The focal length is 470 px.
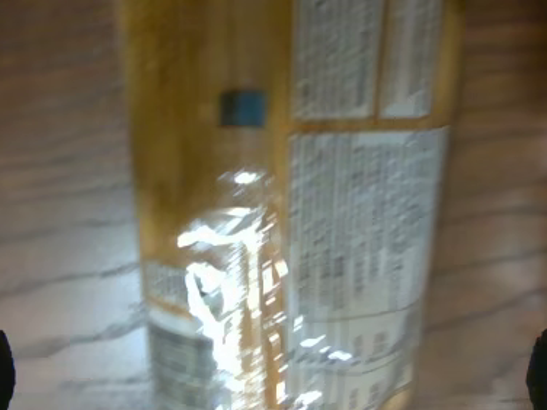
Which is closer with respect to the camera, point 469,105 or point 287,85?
point 287,85

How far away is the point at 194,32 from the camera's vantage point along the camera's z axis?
0.327ft

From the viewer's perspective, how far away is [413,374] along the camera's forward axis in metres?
0.167

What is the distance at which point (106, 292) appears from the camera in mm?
166

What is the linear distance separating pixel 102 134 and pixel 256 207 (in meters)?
0.064

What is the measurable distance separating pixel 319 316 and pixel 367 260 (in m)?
0.019

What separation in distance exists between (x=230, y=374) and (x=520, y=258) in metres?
0.097

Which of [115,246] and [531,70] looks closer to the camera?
[531,70]

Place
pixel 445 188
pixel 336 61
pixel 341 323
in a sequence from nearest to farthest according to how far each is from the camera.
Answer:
1. pixel 336 61
2. pixel 341 323
3. pixel 445 188

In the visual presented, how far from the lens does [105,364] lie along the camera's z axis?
0.581 feet

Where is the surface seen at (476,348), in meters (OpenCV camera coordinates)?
(0.070, 0.049, 0.162)

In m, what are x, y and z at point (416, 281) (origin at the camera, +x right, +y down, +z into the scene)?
(0.039, 0.021, 0.127)

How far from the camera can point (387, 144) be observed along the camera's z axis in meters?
0.109

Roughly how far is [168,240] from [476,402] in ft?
0.417

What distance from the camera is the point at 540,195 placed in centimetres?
14.1

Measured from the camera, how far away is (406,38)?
10.2 cm

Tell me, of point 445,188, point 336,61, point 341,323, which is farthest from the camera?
point 445,188

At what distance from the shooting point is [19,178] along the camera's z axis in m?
0.154

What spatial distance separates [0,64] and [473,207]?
0.150 m

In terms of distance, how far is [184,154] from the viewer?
0.110m

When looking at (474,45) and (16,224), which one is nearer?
(474,45)

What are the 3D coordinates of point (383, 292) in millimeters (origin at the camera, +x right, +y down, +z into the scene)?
(28, 23, 122)
